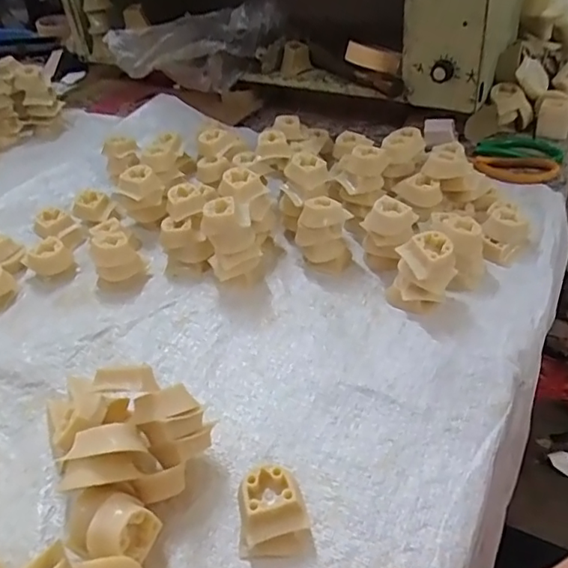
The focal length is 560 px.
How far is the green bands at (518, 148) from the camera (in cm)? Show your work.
Edge pixels: (476, 144), (564, 153)
Real size ≈ 11.0 cm
Apparent size = sqrt((564 - 476)^2 + (153 - 144)^2) = 88 px
Depth = focal length * real size / apparent size = 560 * 11.0 / 88 = 70.0 cm
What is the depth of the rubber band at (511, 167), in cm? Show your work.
Edge pixels: (474, 166), (561, 169)
Real size ≈ 10.3 cm
Apparent size = sqrt((561 - 474)^2 + (169 - 166)^2) = 87 px
Depth = focal length * real size / apparent size = 560 * 10.3 / 87 = 66.3 cm
